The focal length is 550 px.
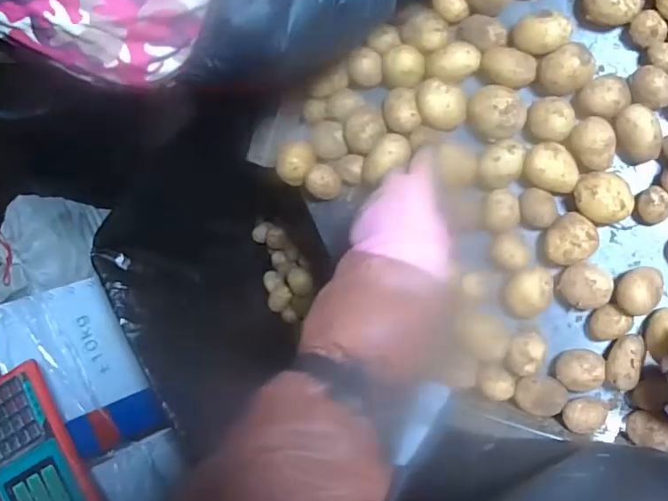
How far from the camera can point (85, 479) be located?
0.65m

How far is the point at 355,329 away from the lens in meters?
0.39

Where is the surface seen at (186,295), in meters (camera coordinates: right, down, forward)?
(-0.246, 0.069, 0.880)

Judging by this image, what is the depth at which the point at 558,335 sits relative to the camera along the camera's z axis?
0.48 metres

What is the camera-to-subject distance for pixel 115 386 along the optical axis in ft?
2.86

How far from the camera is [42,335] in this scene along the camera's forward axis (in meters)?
0.83

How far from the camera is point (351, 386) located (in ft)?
1.24

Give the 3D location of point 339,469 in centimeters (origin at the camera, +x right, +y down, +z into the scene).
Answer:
(0.0, 14.2, 33.8)

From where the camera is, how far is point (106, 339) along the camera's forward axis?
37.50 inches

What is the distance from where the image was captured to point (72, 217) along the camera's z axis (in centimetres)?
122.6

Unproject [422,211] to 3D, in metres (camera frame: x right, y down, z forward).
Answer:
(0.072, -0.032, 0.447)

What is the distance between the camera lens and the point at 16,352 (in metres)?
0.80
